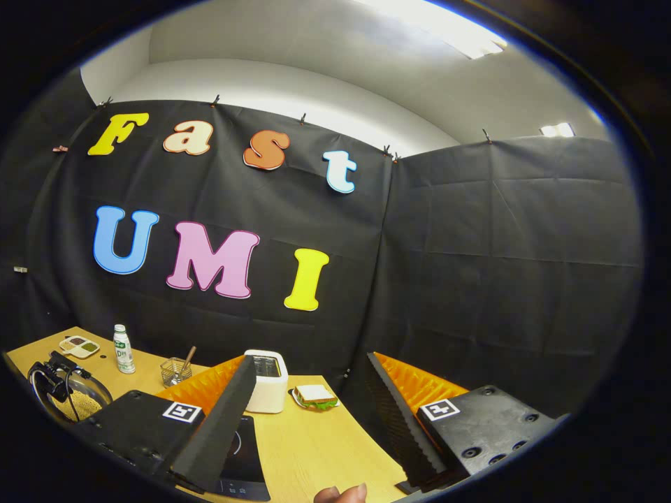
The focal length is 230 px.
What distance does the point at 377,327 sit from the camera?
1088 mm

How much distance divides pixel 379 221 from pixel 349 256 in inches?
12.48

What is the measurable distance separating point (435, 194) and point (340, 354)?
1104 millimetres

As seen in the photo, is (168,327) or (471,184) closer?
(168,327)

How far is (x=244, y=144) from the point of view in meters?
0.991

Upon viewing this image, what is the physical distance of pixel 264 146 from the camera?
3.422 feet

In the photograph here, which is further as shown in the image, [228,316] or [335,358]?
[335,358]

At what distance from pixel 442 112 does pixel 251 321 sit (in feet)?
10.629

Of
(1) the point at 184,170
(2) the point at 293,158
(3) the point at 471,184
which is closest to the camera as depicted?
(1) the point at 184,170

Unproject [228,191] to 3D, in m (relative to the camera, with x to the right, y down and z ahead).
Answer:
(-0.485, -0.323, 0.926)

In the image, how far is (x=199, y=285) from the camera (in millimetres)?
821

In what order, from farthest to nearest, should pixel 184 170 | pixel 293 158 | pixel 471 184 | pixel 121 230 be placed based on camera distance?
pixel 293 158
pixel 471 184
pixel 184 170
pixel 121 230

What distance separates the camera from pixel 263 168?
3.357 ft

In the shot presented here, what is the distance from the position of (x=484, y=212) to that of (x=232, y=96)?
5.484 feet

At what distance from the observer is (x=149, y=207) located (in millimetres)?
735

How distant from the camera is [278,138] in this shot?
1.080 metres

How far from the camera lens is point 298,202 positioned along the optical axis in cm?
107.9

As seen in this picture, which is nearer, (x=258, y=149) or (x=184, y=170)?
(x=184, y=170)

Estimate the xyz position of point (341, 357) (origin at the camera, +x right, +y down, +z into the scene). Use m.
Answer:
(0.045, 0.639, 1.085)

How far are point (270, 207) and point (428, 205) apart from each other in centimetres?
82.8

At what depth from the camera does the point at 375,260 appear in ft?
4.078

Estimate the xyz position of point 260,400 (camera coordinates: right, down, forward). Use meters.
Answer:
(-0.185, 0.449, 0.449)

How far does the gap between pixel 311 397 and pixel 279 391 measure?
4.87 inches
